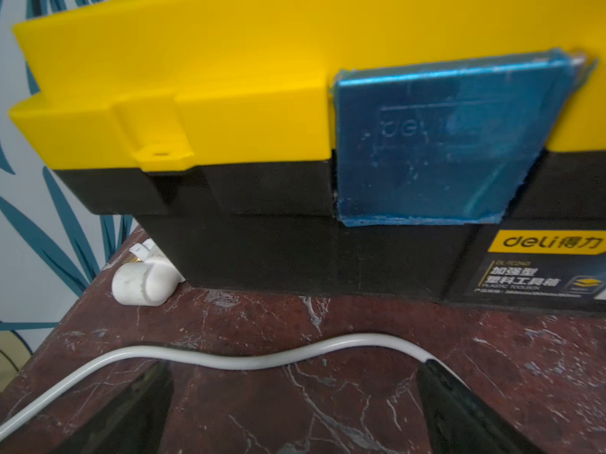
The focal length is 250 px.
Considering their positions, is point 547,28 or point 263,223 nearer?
point 547,28

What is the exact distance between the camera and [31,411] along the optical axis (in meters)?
0.153

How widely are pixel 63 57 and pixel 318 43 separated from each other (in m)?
0.098

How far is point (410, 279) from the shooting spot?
16.6 cm

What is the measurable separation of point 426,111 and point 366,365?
0.149 meters

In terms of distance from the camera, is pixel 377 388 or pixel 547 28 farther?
pixel 377 388

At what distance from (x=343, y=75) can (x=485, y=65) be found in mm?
39

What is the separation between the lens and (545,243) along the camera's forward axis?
0.127 metres

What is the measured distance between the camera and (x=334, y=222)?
133 mm

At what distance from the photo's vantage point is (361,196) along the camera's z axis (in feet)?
0.342

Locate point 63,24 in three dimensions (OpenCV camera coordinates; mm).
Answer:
(-85, -68, 87)

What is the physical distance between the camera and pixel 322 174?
0.329 ft

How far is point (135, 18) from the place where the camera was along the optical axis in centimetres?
8.3

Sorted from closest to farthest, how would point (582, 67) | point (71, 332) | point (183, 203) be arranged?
point (582, 67)
point (183, 203)
point (71, 332)

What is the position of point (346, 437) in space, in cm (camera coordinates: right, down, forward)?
(2.4, 11.2, 14.6)

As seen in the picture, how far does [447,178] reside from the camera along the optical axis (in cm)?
9.4

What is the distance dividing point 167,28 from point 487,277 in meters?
0.189

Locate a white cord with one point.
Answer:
[206,358]
